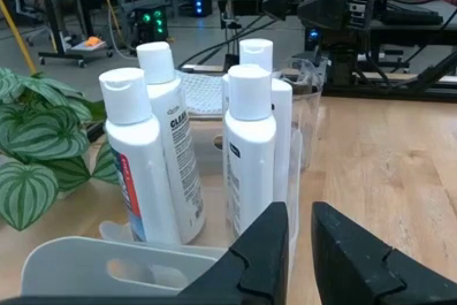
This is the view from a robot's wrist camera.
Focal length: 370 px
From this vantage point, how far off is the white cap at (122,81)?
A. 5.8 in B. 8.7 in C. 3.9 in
B.
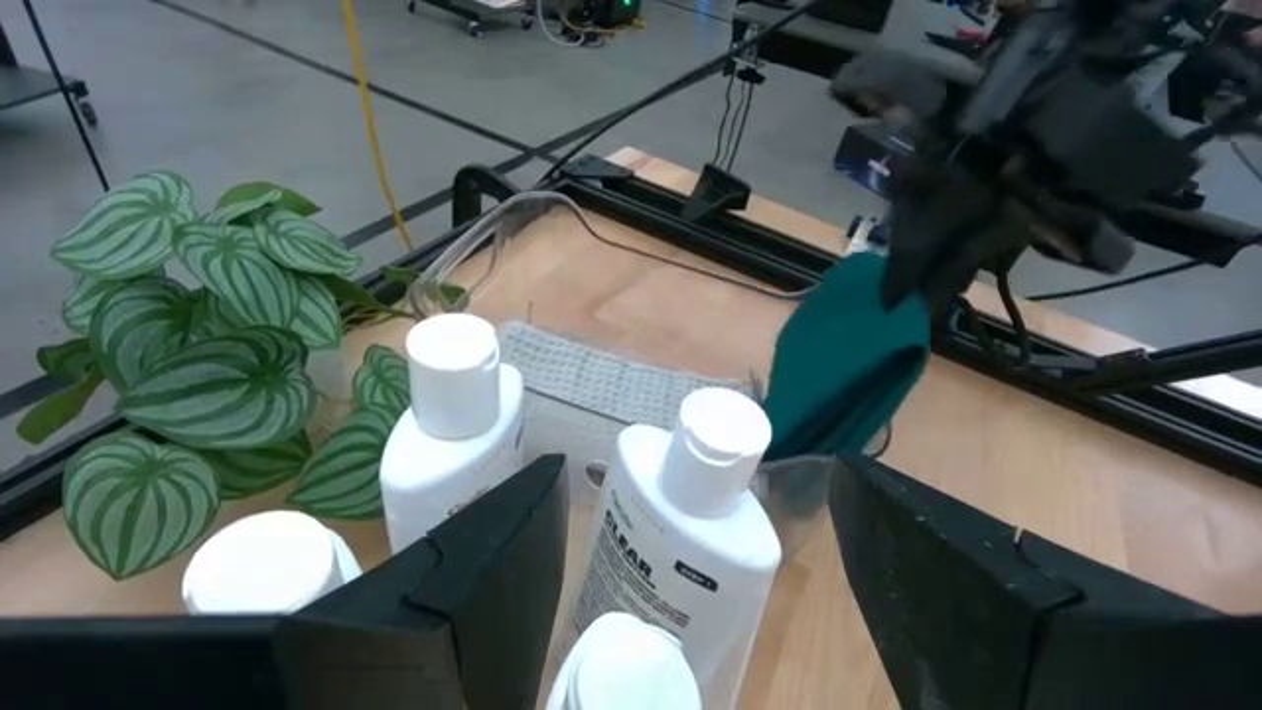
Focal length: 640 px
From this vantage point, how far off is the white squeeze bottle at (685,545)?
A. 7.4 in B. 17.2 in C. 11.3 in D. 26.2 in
A.
